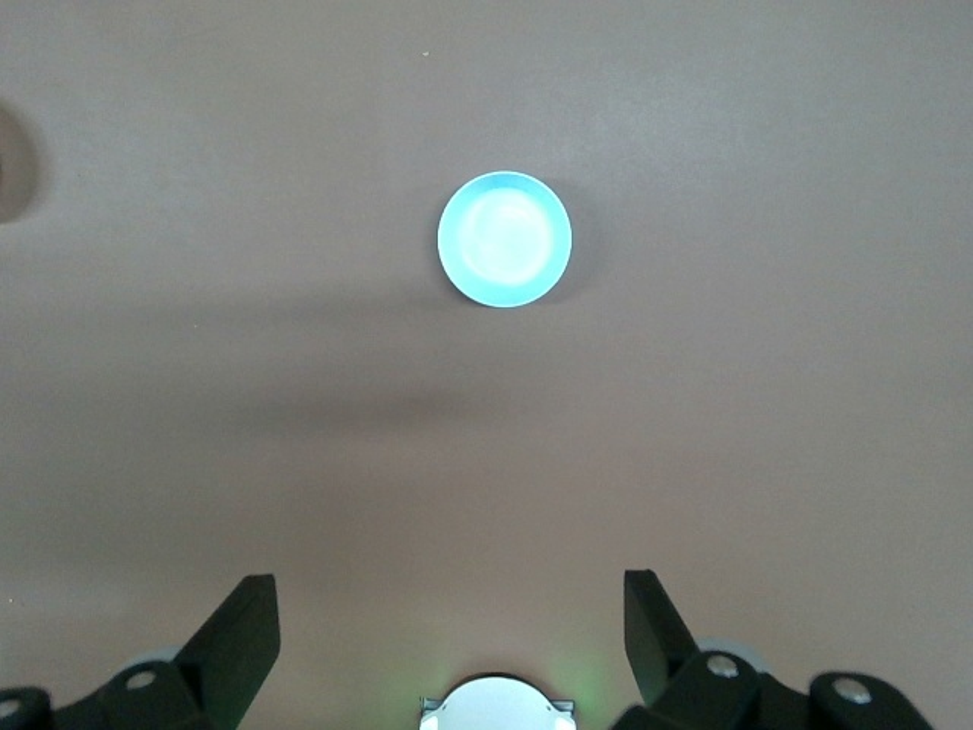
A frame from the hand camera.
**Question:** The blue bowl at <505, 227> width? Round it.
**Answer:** 0.12 m

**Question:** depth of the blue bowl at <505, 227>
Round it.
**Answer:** 0.55 m

